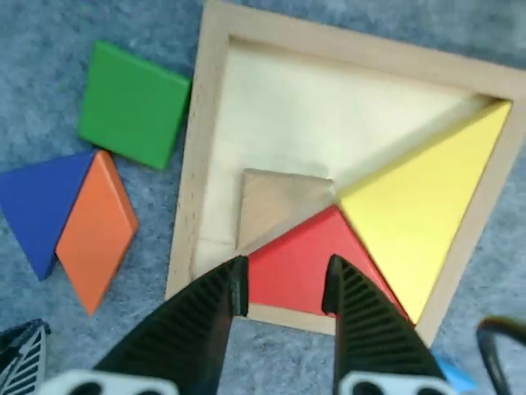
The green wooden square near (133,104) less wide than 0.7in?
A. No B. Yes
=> A. No
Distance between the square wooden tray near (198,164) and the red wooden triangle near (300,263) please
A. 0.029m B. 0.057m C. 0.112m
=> B. 0.057m
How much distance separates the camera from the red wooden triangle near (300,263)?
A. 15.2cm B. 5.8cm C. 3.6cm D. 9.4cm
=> A. 15.2cm
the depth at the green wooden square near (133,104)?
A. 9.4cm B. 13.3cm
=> B. 13.3cm
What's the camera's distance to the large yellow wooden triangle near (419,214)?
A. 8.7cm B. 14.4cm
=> B. 14.4cm
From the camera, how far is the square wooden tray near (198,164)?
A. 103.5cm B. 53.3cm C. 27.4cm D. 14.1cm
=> D. 14.1cm
